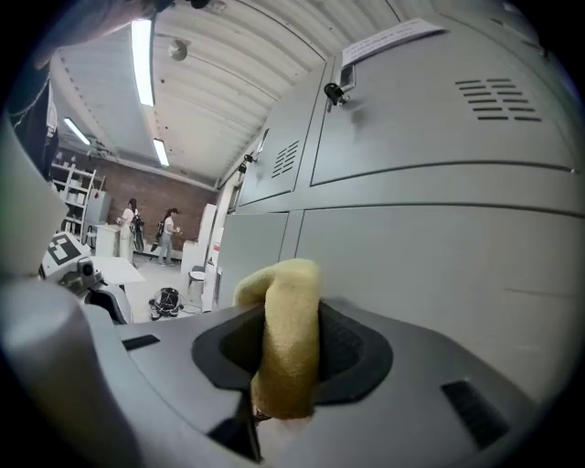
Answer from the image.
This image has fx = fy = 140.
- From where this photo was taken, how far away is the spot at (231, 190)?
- About 3.83 m.
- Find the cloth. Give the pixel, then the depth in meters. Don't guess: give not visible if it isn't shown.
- (285, 344), 0.08 m
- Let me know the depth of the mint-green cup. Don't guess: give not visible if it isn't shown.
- not visible
